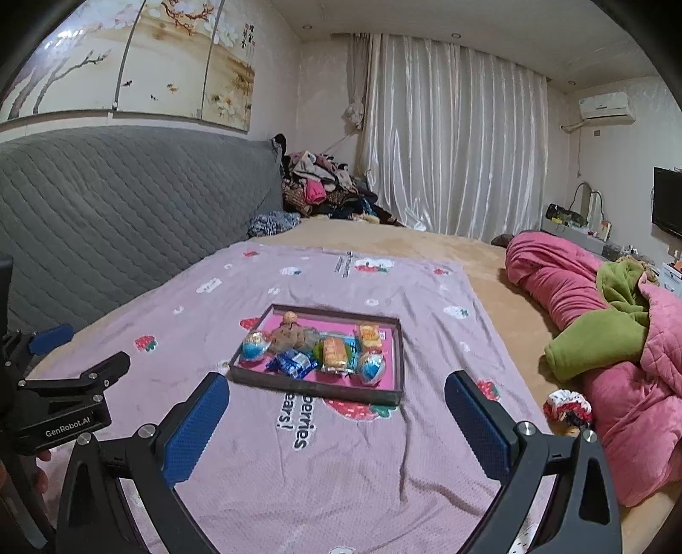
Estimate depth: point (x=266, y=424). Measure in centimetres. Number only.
35.3
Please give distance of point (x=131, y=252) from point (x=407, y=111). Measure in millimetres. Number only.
2649
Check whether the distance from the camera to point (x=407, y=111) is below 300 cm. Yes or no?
Yes
